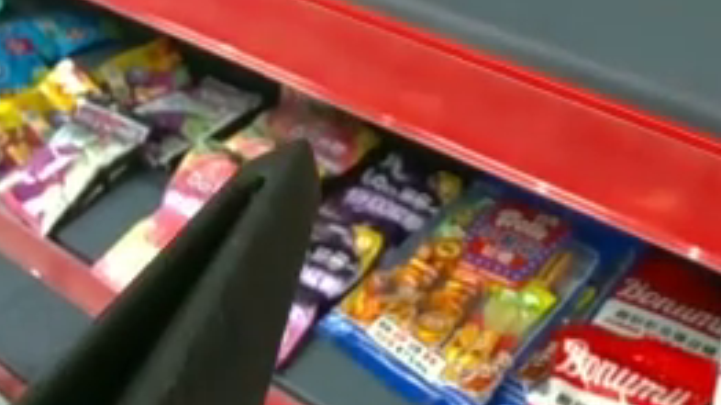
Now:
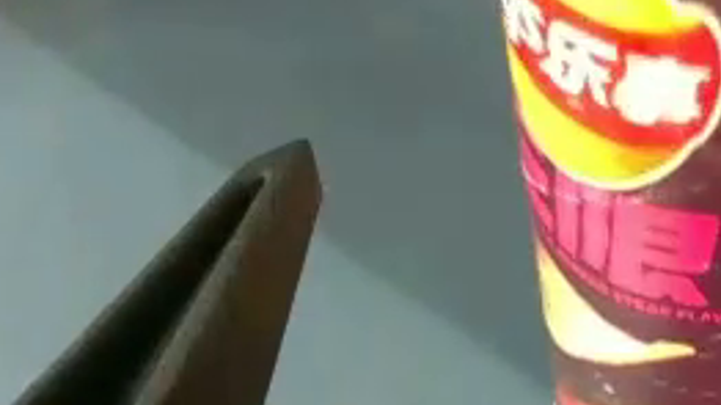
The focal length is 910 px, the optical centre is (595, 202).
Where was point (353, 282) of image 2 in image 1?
out of view
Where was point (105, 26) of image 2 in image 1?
out of view
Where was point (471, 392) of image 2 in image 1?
out of view
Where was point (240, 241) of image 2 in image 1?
on the gripper
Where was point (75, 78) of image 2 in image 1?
out of view
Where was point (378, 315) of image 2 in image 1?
out of view
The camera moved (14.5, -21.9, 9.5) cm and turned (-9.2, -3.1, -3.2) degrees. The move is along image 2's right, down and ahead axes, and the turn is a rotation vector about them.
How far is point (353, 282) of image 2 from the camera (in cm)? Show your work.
Match in image 1: out of view, so can't triangulate
Depth by eye ≈ 28.0 cm
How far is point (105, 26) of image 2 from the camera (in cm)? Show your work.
Match in image 1: out of view, so can't triangulate
Depth by eye ≈ 35.5 cm
